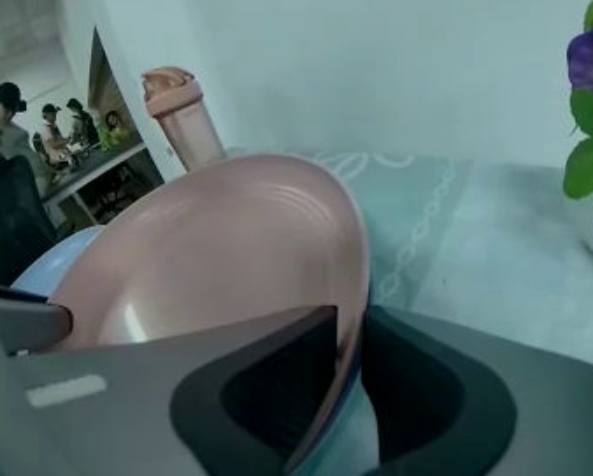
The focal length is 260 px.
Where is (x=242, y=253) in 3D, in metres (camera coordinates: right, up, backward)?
(-0.036, -0.011, -0.186)

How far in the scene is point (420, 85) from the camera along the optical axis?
300 mm

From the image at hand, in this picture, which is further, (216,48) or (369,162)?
(216,48)

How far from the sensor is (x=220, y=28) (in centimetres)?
51.5

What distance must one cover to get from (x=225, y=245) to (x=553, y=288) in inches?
8.46

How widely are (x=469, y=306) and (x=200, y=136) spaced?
1.320 feet

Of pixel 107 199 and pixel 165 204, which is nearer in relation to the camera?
pixel 165 204

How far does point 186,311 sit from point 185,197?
10.0 centimetres

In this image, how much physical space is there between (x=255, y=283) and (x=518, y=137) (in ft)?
1.16

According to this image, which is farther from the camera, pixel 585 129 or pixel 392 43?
pixel 392 43

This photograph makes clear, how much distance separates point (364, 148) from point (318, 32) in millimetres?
224

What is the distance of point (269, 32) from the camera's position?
42.3 cm

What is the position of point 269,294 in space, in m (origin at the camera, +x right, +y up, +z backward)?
(-0.017, -0.034, -0.167)

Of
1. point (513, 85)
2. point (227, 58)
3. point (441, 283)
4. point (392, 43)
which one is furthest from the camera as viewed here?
point (227, 58)

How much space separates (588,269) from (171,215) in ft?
1.03

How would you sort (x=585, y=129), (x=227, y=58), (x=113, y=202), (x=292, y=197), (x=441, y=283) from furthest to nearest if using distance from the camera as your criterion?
(x=113, y=202) > (x=227, y=58) > (x=292, y=197) > (x=441, y=283) > (x=585, y=129)

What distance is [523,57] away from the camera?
0.18 m

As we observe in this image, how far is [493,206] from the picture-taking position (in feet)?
0.56

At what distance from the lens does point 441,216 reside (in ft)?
0.61

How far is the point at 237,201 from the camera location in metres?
0.21

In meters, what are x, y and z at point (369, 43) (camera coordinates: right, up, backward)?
(0.099, 0.284, -0.308)

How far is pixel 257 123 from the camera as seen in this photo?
0.66 metres

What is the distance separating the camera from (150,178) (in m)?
2.75
